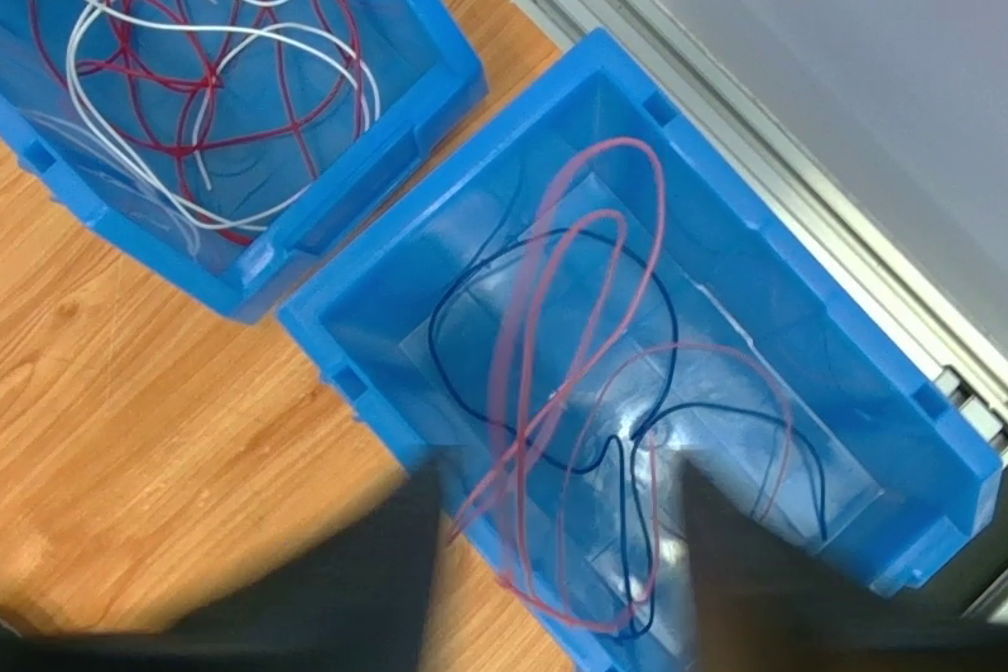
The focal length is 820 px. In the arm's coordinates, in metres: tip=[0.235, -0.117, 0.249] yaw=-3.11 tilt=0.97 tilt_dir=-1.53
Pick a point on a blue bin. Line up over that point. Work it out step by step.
Blue bin: pixel (456, 217)
Spot straight below the gripper: (573, 452)
Offset right in the picture ≈ -0.042 m
Offset up in the picture ≈ 0.088 m
Picture right, in the arm's axes = (cos(yaw), sin(yaw)) = (cos(-3.11), sin(-3.11)) = (-1.000, -0.032)
Picture up, in the arm's axes = (-sin(yaw), cos(yaw)) = (0.032, -1.000)
Move = offset right × picture right + offset up × picture up = -0.042 × (-1.000, -0.032) + 0.088 × (0.032, -1.000) = (0.045, -0.087) m
New position = tip + move = (0.235, -0.117) + (0.045, -0.087) = (0.280, -0.204) m
Length of the move = √(0.045² + (-0.087)²) = 0.098 m
Already lined up (within 0.02 m)? 0.098 ≥ 0.02, so no
